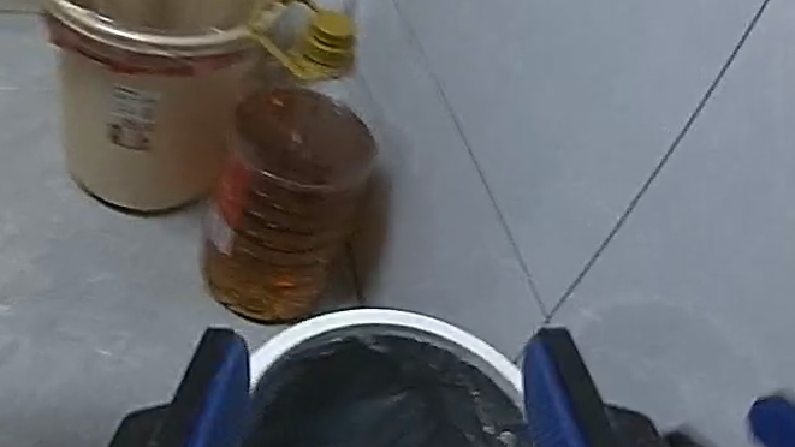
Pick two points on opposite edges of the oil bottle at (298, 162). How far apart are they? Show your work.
True size ≈ 13.4 cm
Edge pixels: (230, 145), (366, 180)
Apparent size = √((366 - 230)² + (180 - 145)²) = 140 px
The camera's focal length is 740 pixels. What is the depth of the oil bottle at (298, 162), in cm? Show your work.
Depth = focal length × true size / apparent size = 740 × 13.4 / 140 = 70.8 cm
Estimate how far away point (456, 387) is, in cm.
55.0
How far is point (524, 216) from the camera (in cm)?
56.6
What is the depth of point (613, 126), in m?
0.471
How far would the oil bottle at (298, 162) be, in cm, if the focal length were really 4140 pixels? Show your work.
Depth = focal length × true size / apparent size = 4140 × 13.4 / 140 = 396.3 cm
